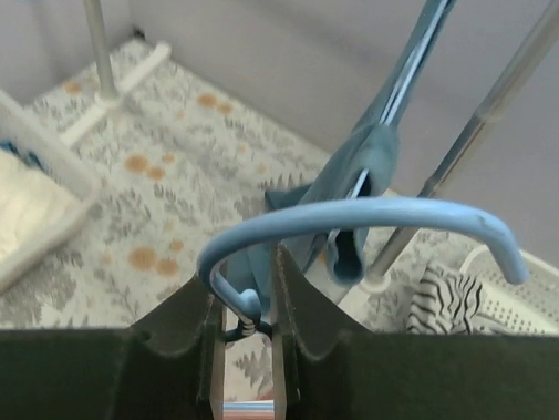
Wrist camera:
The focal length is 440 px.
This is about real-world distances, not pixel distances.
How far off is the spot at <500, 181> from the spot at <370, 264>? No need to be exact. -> Straight line: 24 centimeters.
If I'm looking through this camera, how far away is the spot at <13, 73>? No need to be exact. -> About 75 centimeters from the camera.
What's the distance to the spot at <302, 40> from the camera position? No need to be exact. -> About 72 centimeters.
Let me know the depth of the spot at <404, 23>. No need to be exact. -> That's 61 centimeters.
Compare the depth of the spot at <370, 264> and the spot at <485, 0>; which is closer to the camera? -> That's the spot at <485, 0>.
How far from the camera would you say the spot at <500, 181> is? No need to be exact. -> Estimated at 69 centimeters.
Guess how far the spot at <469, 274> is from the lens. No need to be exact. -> The camera is 66 centimeters from the spot at <469, 274>.
